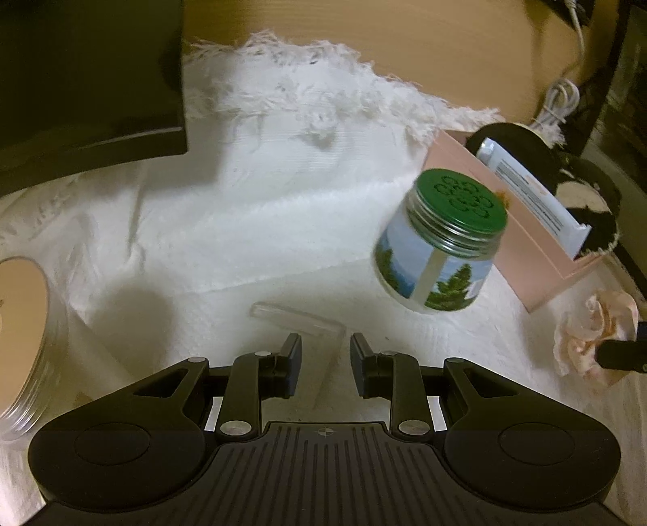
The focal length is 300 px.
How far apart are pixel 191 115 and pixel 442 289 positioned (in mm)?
227

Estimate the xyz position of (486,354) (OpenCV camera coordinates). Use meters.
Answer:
(0.117, 0.061, 0.193)

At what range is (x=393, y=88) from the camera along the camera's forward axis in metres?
0.262

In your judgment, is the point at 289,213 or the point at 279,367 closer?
the point at 279,367

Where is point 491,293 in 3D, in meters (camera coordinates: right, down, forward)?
(0.142, 0.020, 0.232)

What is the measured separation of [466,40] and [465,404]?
390 mm

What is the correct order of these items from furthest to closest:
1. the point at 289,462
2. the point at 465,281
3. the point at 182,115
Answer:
the point at 465,281
the point at 182,115
the point at 289,462

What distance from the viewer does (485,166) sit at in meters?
0.246

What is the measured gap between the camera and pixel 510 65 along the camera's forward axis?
0.952ft

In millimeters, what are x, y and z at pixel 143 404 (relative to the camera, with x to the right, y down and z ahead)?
(-47, 34, 62)

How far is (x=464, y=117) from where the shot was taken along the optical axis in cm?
32.3

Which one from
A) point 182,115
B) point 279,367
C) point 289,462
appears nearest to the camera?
point 289,462

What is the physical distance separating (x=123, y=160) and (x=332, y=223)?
0.173 m

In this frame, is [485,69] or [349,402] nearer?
[349,402]

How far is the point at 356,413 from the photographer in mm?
159

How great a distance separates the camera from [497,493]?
3.7 centimetres

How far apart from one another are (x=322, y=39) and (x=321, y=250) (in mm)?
208

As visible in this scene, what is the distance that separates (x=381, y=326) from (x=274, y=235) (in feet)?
0.357

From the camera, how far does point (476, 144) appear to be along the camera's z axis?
0.886 feet

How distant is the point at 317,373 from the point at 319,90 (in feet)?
0.729

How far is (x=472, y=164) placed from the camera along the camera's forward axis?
0.257 meters

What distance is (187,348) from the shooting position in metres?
0.169

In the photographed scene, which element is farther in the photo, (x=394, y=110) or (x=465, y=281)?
(x=394, y=110)
